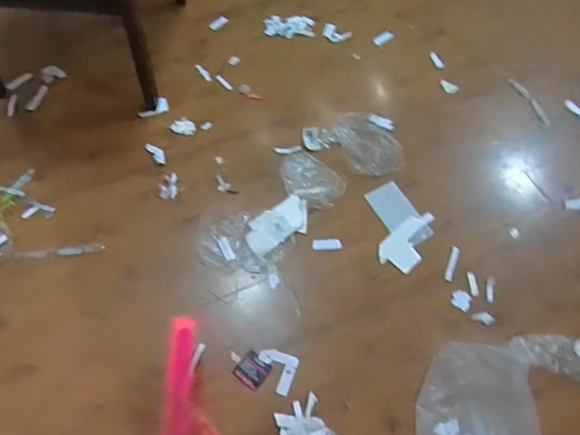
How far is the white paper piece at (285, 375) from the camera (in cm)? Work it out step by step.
Edges: (258, 354), (297, 368)
Real span ≈ 9.9 cm
Apparent span = √((297 - 258)² + (368 - 354)²) = 41 px
Focal length ≈ 500 px
Depth = focal length × real span / apparent span = 500 × 9.9 / 41 = 120.7 cm
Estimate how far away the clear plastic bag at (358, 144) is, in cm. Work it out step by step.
Edges: (301, 136), (402, 149)
Real span ≈ 30.3 cm
Apparent span = √((402 - 301)² + (149 - 136)²) = 102 px
Depth = focal length × real span / apparent span = 500 × 30.3 / 102 = 148.5 cm
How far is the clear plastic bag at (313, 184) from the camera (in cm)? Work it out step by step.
Edges: (283, 159), (338, 198)
Real span ≈ 19.3 cm
Apparent span = √((338 - 283)² + (198 - 159)²) = 67 px
Depth = focal length × real span / apparent span = 500 × 19.3 / 67 = 144.0 cm
